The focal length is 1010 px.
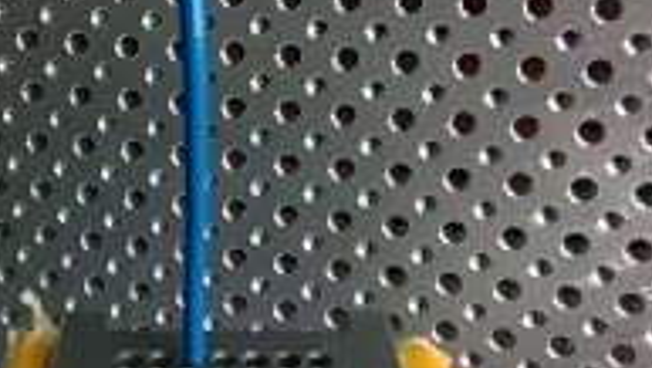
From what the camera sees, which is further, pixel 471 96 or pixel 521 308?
pixel 521 308

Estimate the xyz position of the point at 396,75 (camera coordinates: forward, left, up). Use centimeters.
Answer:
(35.1, -2.4, 3.6)

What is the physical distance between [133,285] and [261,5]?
0.13 m

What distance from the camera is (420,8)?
34.5 centimetres

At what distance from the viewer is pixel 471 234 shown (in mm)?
366

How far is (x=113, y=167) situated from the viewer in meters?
0.38

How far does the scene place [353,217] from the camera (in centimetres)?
37.2

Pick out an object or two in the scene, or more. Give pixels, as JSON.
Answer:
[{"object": "blue cable", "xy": [197, 65]}]

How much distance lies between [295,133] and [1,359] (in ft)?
0.56

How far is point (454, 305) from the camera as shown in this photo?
37.7 cm

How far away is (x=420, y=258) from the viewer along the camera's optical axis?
1.224 ft

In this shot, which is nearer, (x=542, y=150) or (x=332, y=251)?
(x=542, y=150)

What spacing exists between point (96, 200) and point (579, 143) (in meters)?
0.18

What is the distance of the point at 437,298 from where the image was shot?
37.8 cm

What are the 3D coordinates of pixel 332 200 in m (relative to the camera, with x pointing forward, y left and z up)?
(0.372, -0.002, -0.006)

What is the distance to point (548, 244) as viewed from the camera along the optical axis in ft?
1.19

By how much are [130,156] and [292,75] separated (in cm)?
7.2
